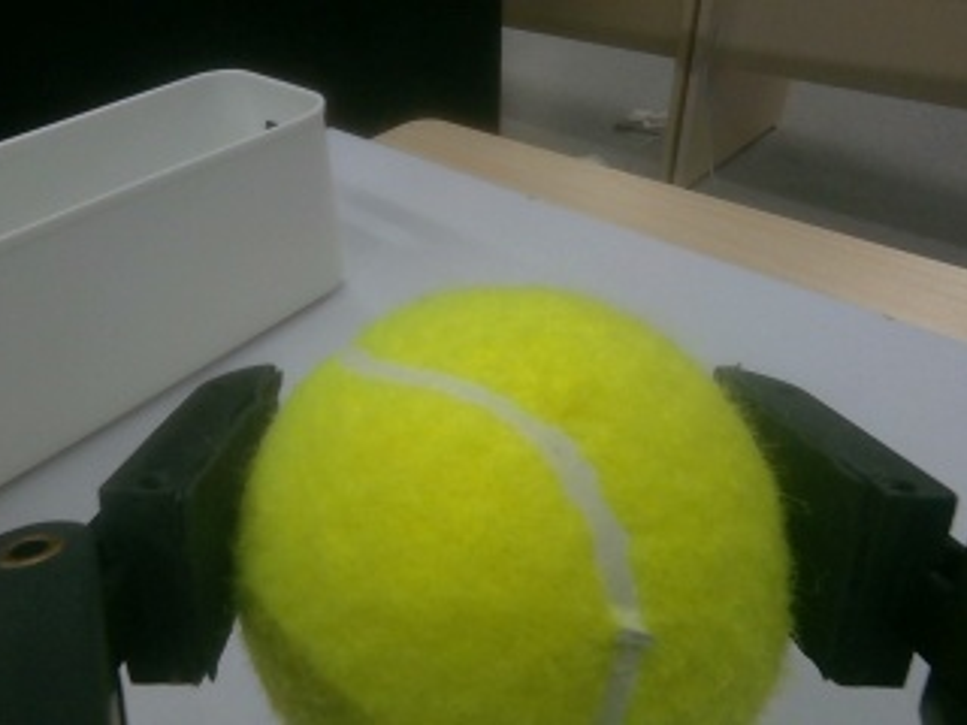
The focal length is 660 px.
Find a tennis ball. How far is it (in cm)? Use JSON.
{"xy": [512, 545], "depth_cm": 6.0}
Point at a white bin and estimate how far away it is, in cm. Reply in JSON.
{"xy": [31, 279], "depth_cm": 22.9}
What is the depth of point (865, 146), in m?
1.801
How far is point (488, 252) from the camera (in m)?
0.359
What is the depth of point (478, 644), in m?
0.060
